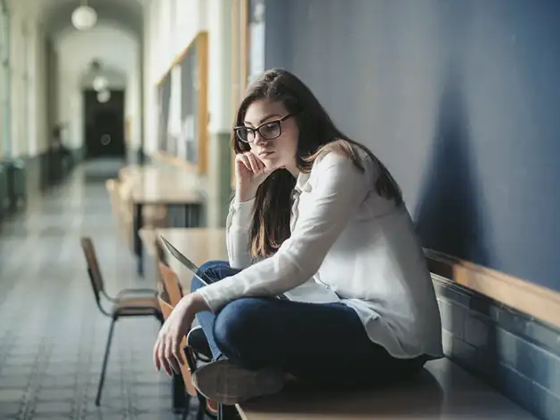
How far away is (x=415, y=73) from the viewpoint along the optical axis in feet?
8.48

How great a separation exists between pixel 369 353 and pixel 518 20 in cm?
81

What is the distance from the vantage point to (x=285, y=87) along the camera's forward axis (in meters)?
2.26

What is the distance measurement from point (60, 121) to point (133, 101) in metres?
2.94

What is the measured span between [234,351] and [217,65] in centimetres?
559

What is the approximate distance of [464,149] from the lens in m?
2.26

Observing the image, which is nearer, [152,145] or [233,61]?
[233,61]

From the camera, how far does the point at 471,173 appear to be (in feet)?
7.28

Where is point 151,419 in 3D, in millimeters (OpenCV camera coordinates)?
(-553, 905, 3825)

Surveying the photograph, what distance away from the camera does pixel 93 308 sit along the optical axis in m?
6.33

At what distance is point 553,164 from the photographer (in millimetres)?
1807

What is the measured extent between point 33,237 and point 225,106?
452cm

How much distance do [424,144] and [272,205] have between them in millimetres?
470

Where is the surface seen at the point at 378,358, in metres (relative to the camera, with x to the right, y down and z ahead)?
(0.22, 0.34, 2.01)

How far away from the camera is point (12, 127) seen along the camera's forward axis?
16227 millimetres

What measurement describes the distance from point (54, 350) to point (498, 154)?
3.62 meters

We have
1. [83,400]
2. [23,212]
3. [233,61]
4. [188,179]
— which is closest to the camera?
[83,400]

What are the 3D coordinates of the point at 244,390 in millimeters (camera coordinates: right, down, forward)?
(-75, 381, 1873)

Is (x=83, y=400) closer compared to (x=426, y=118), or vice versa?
(x=426, y=118)

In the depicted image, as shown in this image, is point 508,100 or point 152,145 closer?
point 508,100

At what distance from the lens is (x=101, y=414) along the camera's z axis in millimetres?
3886

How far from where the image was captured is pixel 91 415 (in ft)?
12.6

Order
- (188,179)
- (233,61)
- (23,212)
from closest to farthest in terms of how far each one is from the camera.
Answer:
(233,61) → (188,179) → (23,212)
